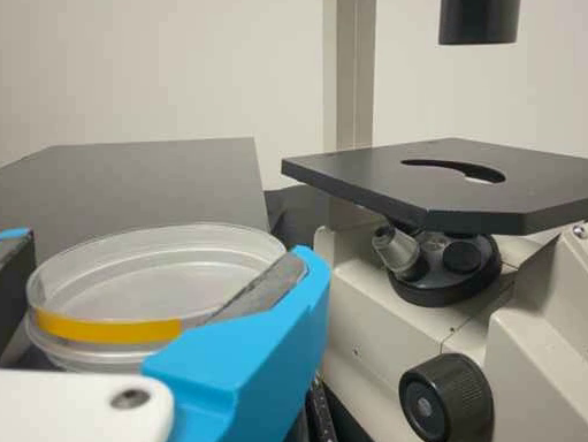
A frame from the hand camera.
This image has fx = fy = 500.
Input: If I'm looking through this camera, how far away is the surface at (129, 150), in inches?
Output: roughly 17.4 in
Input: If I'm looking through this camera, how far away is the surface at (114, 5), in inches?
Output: roughly 38.2 in
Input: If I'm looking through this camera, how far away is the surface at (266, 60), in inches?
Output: roughly 39.5 in
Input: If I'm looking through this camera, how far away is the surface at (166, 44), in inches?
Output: roughly 39.2 in
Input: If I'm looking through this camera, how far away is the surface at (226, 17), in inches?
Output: roughly 38.5 in
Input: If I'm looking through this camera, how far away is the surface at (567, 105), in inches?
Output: roughly 34.3 in
